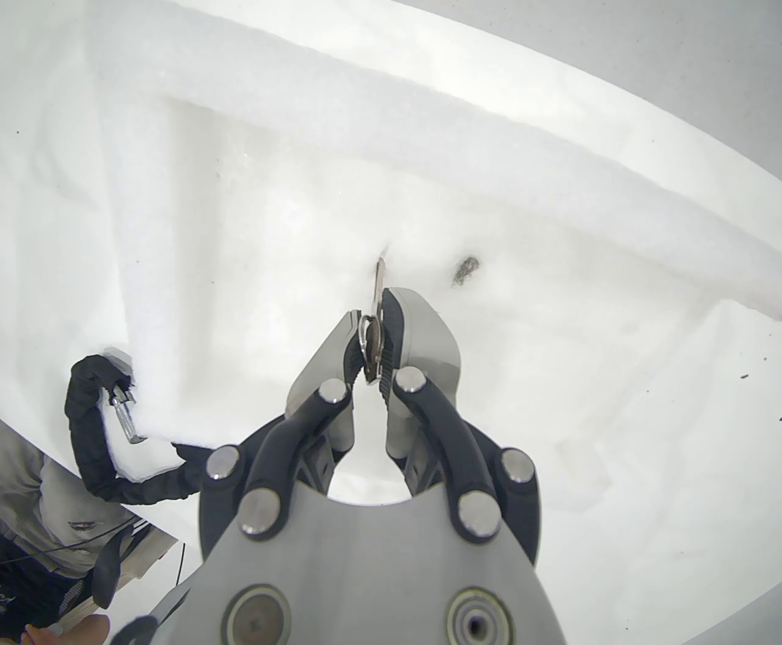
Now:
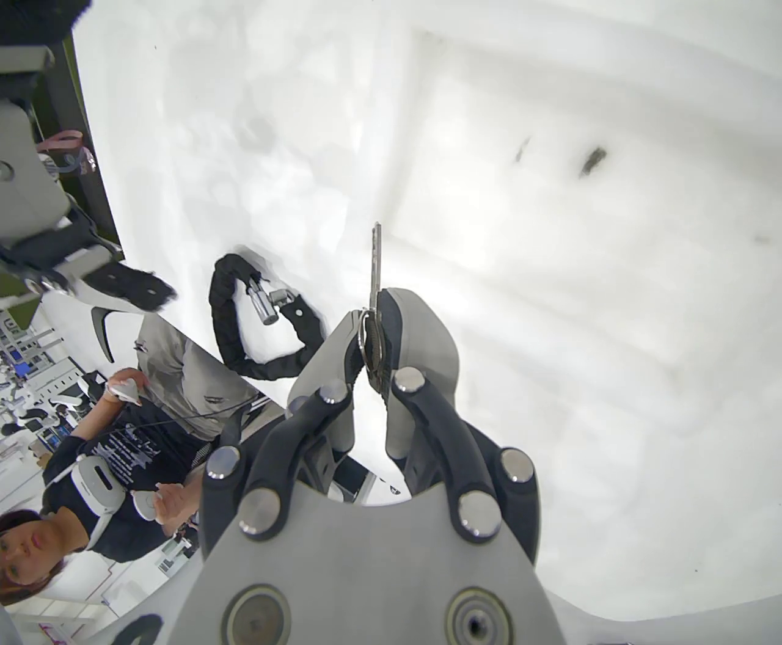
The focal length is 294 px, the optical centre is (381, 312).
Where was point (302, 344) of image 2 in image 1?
[182, 461]
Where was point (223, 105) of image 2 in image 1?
[89, 196]
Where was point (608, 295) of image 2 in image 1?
[498, 387]
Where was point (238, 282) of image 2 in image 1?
[102, 389]
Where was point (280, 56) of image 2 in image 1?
[155, 153]
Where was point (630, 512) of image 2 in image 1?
[561, 589]
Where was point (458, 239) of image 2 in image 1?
hidden
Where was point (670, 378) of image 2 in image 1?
[567, 456]
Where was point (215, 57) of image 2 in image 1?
[83, 147]
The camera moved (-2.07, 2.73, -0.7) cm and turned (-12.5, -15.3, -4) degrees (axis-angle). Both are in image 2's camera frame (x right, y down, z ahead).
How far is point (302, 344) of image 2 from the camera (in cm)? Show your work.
In image 1: (182, 461)
Lens distortion: small
Corrected for the turn = (182, 461) rotated by (12.5, 15.3, 4) degrees = (285, 366)
Shift in y = 366 - 344 = 22 px
Pixels from centre = 366 - 312 = 54 px
Depth = (focal length · move down - pixels from centre · move ahead) / shift = (294 · 2.73 - 54 · (-0.7)) / 22 = (802.62 - (-37.8)) / 22 = 840.42 / 22 = 38.2 cm
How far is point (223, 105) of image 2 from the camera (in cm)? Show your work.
In image 1: (89, 196)
Lens distortion: too large to triangulate
Estimated depth ≈ 25.5 cm
